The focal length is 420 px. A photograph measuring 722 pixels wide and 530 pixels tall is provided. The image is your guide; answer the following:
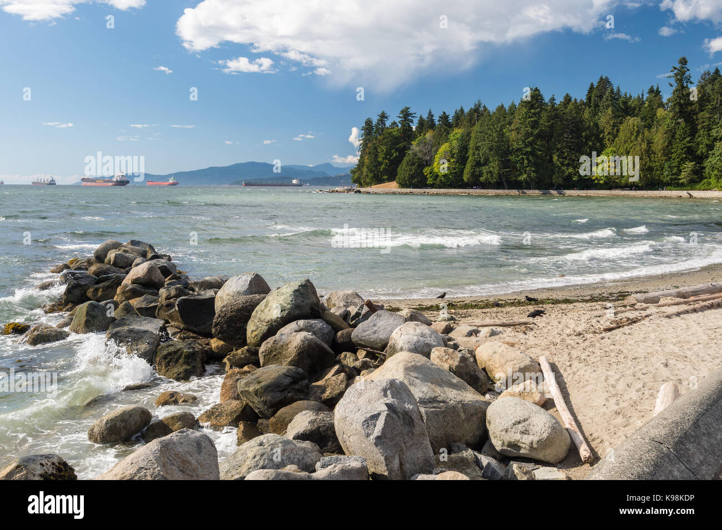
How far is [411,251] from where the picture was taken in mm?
22516

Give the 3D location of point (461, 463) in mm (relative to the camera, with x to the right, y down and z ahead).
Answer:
(1067, 2111, 4453)

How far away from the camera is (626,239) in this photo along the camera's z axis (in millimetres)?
26422

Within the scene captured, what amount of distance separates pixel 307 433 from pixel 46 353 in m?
6.83

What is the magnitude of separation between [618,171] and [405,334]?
283ft

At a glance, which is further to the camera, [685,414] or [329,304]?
[329,304]

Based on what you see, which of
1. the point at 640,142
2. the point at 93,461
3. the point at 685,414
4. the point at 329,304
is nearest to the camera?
the point at 685,414

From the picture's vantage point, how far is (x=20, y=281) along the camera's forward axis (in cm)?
1431

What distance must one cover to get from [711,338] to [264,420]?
25.6 ft

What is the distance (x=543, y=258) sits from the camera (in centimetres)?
2041

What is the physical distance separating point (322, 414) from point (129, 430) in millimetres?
2630

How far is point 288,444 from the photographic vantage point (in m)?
4.25

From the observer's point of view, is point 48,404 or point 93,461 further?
point 48,404

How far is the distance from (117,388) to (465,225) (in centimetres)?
3081

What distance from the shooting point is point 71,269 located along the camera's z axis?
49.0 ft

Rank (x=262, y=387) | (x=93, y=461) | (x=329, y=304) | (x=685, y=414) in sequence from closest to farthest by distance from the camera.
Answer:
1. (x=685, y=414)
2. (x=93, y=461)
3. (x=262, y=387)
4. (x=329, y=304)

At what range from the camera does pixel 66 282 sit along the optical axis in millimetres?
13461

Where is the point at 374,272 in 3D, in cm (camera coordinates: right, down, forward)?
(57, 30, 1739)

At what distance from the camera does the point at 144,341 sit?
26.9ft

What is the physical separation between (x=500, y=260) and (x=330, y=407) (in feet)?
51.8

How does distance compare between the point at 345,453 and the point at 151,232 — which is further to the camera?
the point at 151,232

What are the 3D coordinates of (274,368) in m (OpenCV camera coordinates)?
(-1.32, 1.59, 6.41)

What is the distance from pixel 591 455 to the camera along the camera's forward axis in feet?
15.1
